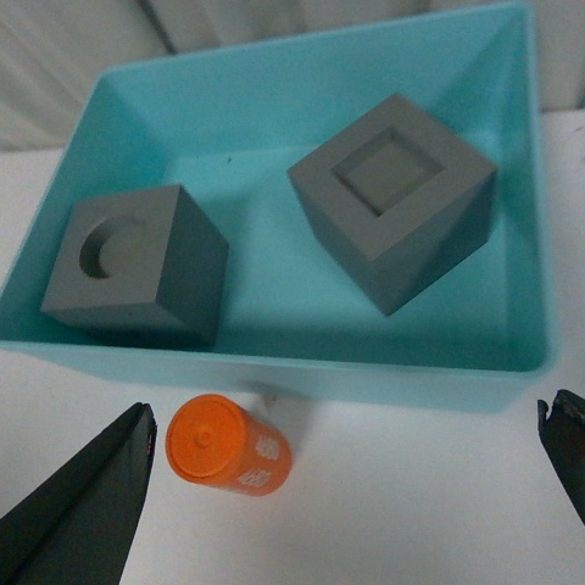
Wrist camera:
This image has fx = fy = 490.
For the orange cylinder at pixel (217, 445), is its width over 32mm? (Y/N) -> Y.
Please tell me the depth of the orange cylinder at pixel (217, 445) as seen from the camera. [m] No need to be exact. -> The depth is 0.25m.
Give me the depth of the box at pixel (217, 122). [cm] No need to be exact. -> Close to 42cm.
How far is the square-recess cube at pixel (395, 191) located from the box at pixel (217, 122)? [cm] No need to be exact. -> Approximately 20cm.
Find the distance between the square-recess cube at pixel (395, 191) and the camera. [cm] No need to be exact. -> 29cm from the camera.
